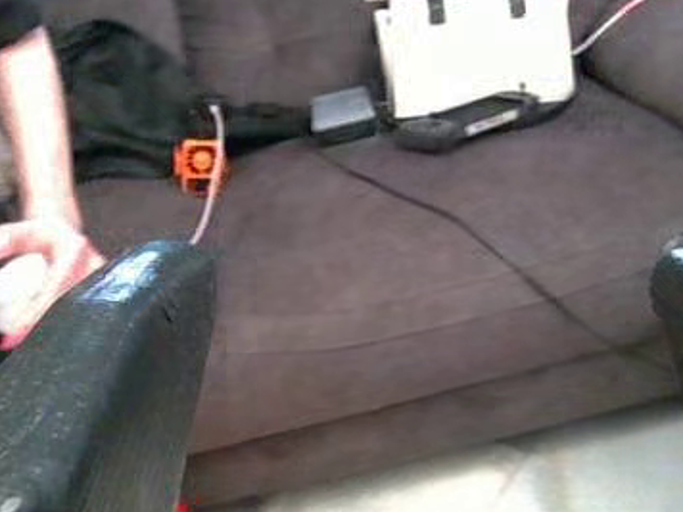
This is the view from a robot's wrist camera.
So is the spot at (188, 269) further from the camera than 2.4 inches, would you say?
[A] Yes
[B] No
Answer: [A] Yes
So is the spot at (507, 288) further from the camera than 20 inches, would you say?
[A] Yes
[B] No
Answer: [A] Yes
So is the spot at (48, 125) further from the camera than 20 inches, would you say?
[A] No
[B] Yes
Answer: [B] Yes
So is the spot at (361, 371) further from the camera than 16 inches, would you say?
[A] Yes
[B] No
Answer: [A] Yes
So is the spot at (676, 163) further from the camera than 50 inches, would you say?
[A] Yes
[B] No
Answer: [B] No
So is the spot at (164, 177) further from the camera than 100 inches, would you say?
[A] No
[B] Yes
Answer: [A] No
